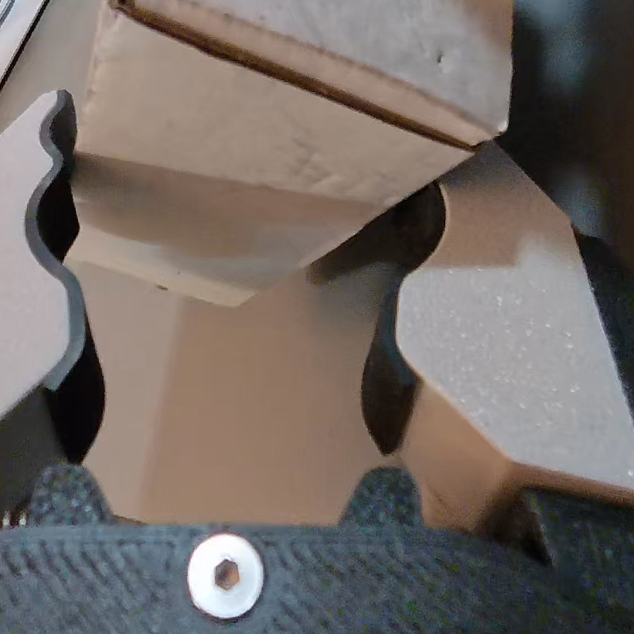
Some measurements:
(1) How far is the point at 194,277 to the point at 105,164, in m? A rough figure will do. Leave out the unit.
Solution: 0.05
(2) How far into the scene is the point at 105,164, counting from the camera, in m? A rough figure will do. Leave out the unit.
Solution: 0.10
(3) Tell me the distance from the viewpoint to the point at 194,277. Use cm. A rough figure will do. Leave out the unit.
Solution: 15
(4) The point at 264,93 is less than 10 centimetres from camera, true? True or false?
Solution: True
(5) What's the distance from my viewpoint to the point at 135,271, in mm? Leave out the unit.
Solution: 149
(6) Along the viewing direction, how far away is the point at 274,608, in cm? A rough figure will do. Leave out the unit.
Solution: 6
